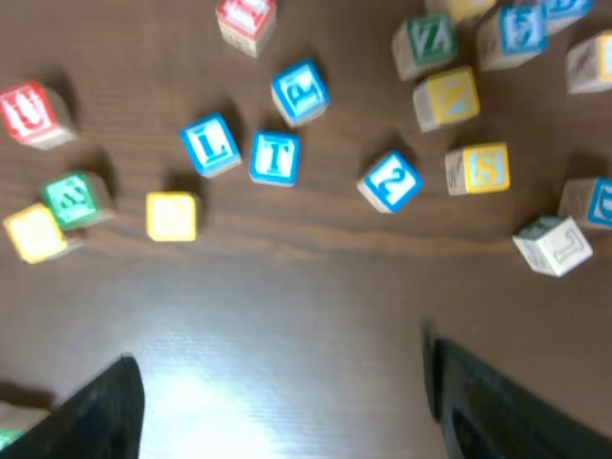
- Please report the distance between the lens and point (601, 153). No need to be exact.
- 33 cm
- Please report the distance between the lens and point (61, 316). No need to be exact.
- 30 cm
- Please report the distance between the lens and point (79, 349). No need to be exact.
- 30 cm
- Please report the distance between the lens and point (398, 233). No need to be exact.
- 32 cm
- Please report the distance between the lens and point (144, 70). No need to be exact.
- 29 cm
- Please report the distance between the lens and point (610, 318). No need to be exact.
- 34 cm
